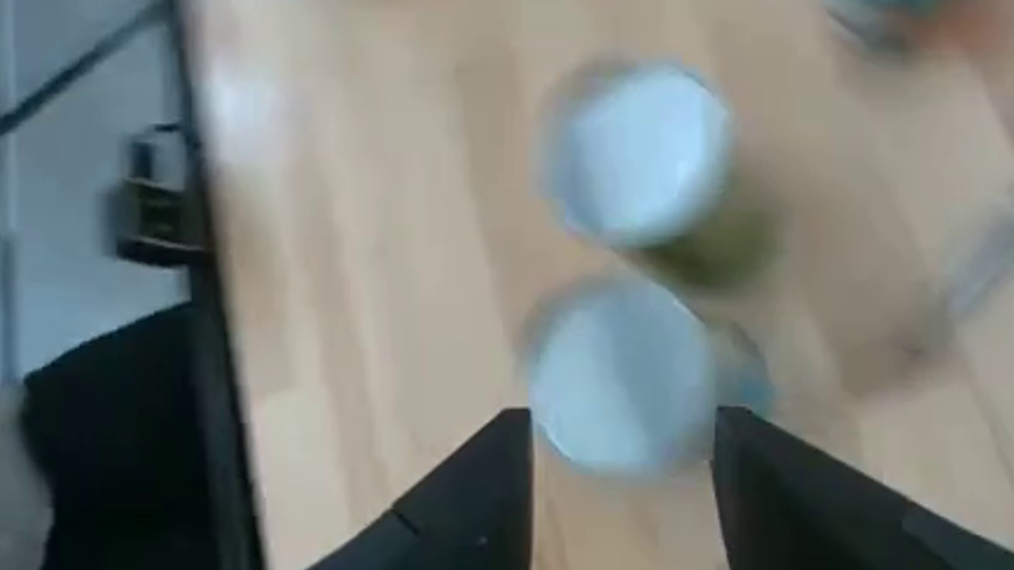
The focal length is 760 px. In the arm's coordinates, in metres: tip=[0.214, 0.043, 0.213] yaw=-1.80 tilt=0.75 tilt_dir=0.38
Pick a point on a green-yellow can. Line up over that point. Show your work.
Green-yellow can: pixel (634, 157)
Where the gripper would land: (849, 485)
Offset right in the picture ~ -0.048 m
Offset up in the picture ~ 0.109 m
Picture right, in the arm's axes = (cos(yaw), sin(yaw)) = (cos(-1.80), sin(-1.80)) = (-0.227, -0.974)
Picture up, in the arm's axes = (-sin(yaw), cos(yaw)) = (0.974, -0.227)
Move = offset right * picture right + offset up * picture up = -0.048 * (-0.227, -0.974) + 0.109 * (0.974, -0.227) = (0.117, 0.022) m
New position = tip + move = (0.214, 0.043) + (0.117, 0.022) = (0.331, 0.065) m
Length of the move = sqrt(0.117**2 + 0.022**2) = 0.119 m
Lined up to begin with (within 0.02 m)? 0.119 >= 0.02, so no
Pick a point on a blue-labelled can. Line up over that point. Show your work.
Blue-labelled can: pixel (620, 374)
Where the gripper would land: (849, 485)
Offset right in the picture ~ -0.056 m
Offset up in the picture ~ 0.035 m
Picture right, in the arm's axes = (cos(yaw), sin(yaw)) = (cos(-1.80), sin(-1.80)) = (-0.227, -0.974)
Picture up, in the arm's axes = (-sin(yaw), cos(yaw)) = (0.974, -0.227)
Move = offset right * picture right + offset up * picture up = -0.056 * (-0.227, -0.974) + 0.035 * (0.974, -0.227) = (0.047, 0.047) m
New position = tip + move = (0.214, 0.043) + (0.047, 0.047) = (0.261, 0.090) m
Length of the move = sqrt(0.047**2 + 0.047**2) = 0.066 m
Lined up to begin with (within 0.02 m)? 0.066 >= 0.02, so no
